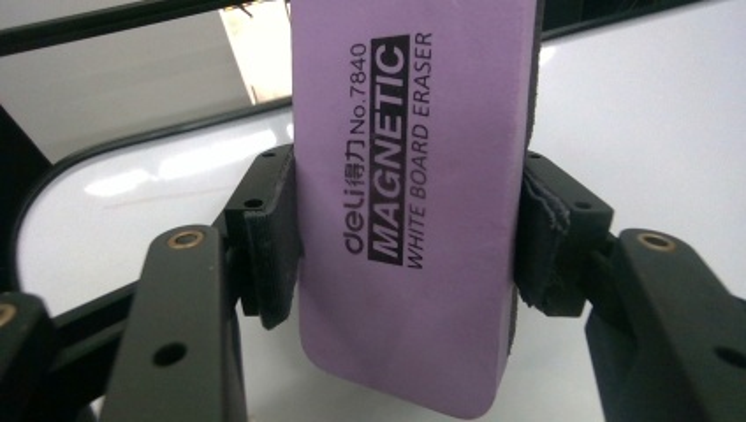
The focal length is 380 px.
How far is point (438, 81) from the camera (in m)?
0.080
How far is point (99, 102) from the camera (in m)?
1.330
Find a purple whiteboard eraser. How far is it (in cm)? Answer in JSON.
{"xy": [416, 67], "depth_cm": 8.1}
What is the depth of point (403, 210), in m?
0.090
